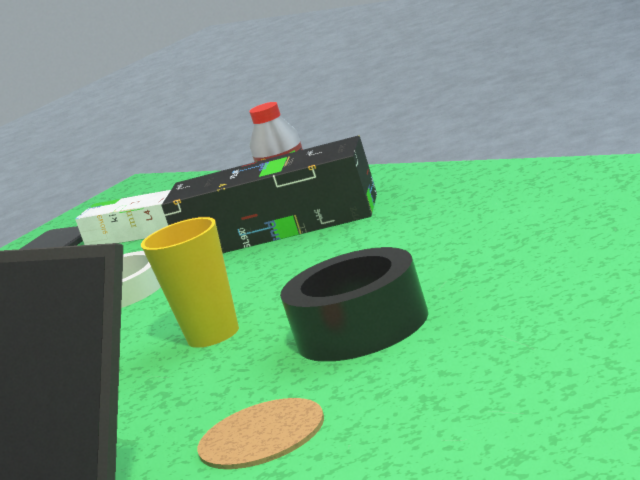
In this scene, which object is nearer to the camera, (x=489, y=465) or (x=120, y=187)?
(x=489, y=465)

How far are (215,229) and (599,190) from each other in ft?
1.163

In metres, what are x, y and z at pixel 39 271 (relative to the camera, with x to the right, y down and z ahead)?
(-0.196, 0.022, 1.072)

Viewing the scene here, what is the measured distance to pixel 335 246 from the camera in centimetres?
146.1

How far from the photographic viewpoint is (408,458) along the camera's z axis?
3.312ft

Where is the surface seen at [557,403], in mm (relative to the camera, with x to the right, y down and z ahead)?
(158, 108, 1020)

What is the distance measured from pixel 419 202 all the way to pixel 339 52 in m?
4.628

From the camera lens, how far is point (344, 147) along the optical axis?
5.018ft

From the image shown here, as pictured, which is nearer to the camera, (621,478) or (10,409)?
(621,478)

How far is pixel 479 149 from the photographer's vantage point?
4271 millimetres

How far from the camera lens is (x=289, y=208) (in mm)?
1519

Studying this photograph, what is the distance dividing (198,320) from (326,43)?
5.110 metres

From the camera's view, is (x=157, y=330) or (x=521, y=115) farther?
(x=521, y=115)

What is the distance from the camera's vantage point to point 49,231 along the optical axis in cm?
179.6

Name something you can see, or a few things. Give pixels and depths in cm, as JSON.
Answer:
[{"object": "coaster", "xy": [260, 433], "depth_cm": 110.5}, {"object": "box", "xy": [279, 195], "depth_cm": 151.6}]

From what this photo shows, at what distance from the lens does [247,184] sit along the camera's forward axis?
1516mm

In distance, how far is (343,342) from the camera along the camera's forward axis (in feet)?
3.905

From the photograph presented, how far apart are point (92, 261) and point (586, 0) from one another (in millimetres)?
4821
